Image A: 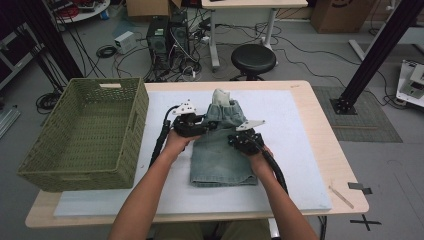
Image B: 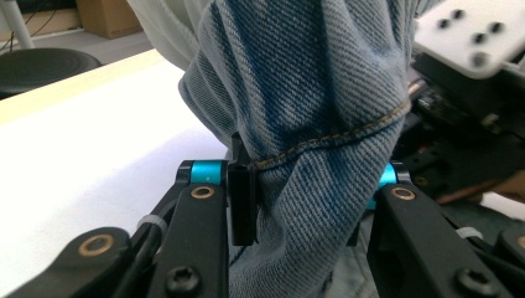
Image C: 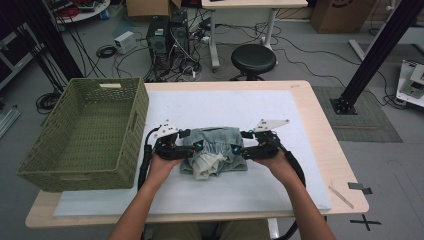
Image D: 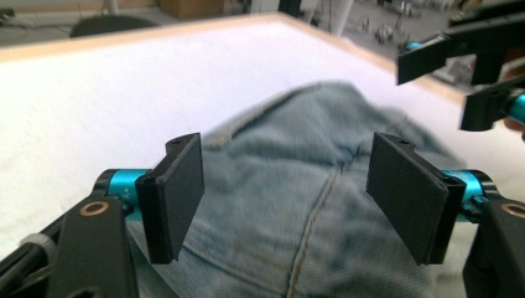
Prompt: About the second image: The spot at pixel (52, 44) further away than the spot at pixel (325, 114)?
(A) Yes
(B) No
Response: A

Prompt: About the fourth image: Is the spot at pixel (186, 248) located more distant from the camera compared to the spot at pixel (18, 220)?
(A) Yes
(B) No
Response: B

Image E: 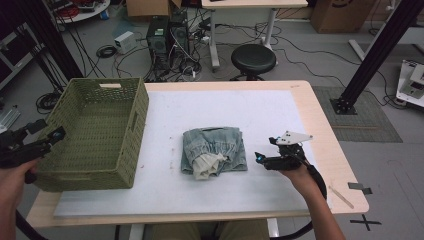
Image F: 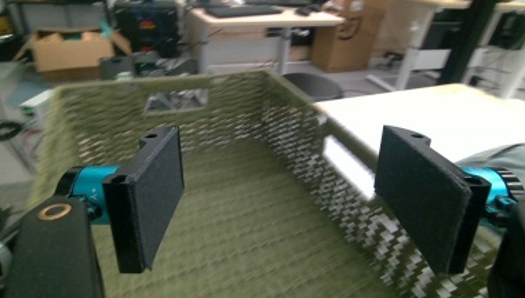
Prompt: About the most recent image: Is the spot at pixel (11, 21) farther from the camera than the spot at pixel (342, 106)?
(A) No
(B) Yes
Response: B

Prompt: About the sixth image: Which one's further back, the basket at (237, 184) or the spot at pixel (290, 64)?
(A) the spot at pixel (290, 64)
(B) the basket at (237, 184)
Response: A

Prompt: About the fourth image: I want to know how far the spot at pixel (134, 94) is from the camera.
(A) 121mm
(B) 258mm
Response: B

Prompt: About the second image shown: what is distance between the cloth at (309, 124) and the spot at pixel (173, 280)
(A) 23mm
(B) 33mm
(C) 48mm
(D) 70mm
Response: C

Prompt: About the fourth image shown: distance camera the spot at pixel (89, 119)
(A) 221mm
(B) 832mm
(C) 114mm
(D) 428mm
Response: A

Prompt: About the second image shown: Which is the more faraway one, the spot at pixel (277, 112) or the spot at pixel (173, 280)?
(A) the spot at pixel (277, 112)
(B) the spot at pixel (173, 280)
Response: A

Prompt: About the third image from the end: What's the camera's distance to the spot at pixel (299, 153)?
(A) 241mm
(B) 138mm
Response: B

